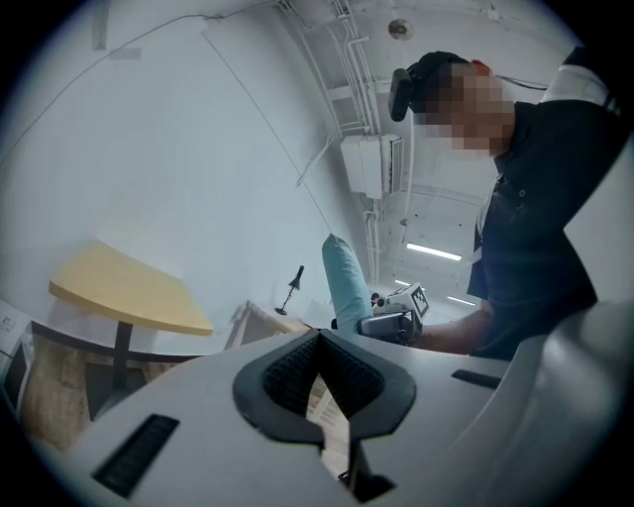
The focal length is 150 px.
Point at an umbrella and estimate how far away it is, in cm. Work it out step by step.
Pixel: (346, 276)
Edge pixels: (329, 286), (364, 279)
Size in the image = √((364 - 329)² + (286 - 279)²) = 36 px
Physical size ≈ 6.2 cm
Distance from the camera = focal length × physical size / size in the image = 150 × 6.2 / 36 = 25.8 cm
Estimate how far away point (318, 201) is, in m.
1.998
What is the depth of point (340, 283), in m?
0.245
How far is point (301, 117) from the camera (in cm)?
129.2
